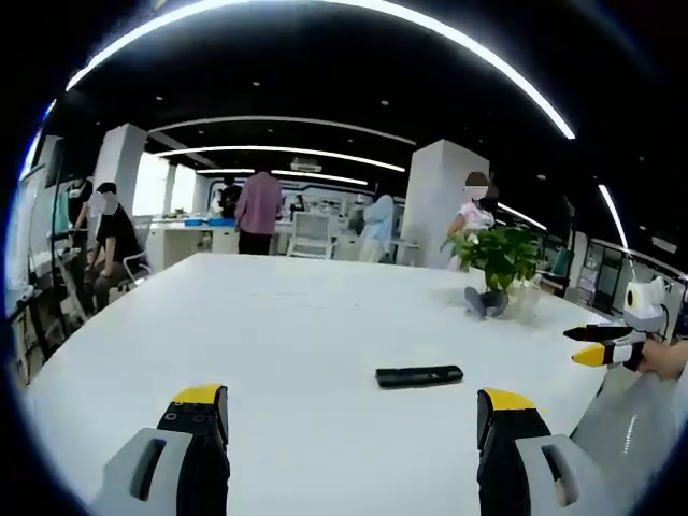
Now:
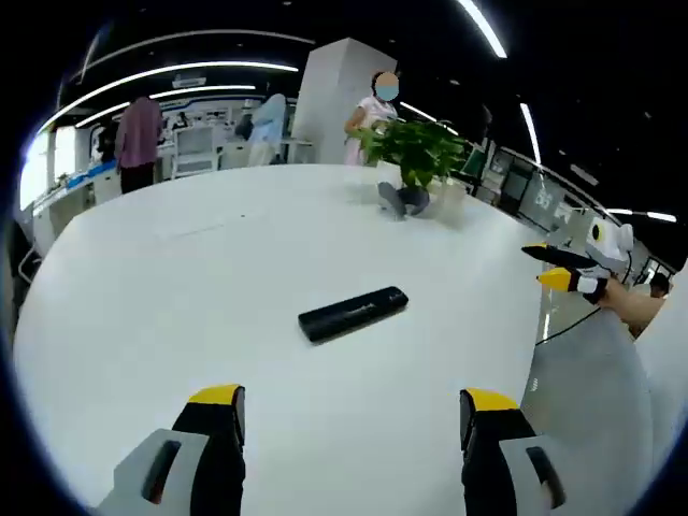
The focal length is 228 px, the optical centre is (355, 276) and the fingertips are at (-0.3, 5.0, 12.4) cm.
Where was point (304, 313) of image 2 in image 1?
[381, 369]
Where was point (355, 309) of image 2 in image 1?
[421, 374]
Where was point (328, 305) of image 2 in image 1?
[400, 368]
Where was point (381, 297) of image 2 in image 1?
[443, 370]
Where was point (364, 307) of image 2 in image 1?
[428, 375]
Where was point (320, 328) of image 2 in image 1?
[391, 380]
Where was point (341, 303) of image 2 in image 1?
[411, 368]
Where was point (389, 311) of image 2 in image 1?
[447, 380]
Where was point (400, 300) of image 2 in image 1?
[457, 375]
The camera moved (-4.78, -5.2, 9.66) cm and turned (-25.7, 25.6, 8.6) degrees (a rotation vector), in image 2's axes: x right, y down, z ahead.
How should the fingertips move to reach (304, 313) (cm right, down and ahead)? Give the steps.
Same point in image 1: (381, 369)
Lens distortion: too large to triangulate
Depth ≈ 25.9 cm
Right of the camera = (x - centre x) * depth / focal length = (304 - 355) * 25.9 / 228 = -5.8 cm
Down from the camera = (y - centre y) * depth / focal length = (313 - 276) * 25.9 / 228 = 4.2 cm
From the fingertips = (right, down, depth) - fingertips = (-5.8, 4.2, 25.9) - (-0.3, 5.0, 12.4) = (-5.5, -0.8, 13.5) cm
If I closed now, would that point be between the fingertips? no
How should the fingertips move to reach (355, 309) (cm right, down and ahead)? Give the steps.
Same point in image 1: (421, 374)
Lens distortion: too large to triangulate
Depth ≈ 27.6 cm
Right of the camera = (x - centre x) * depth / focal length = (355 - 355) * 27.6 / 228 = 0.0 cm
Down from the camera = (y - centre y) * depth / focal length = (309 - 276) * 27.6 / 228 = 4.0 cm
From the fingertips = (right, down, depth) - fingertips = (0.0, 4.0, 27.6) - (-0.3, 5.0, 12.4) = (0.3, -1.0, 15.2) cm
If I closed now, would that point be between the fingertips? no
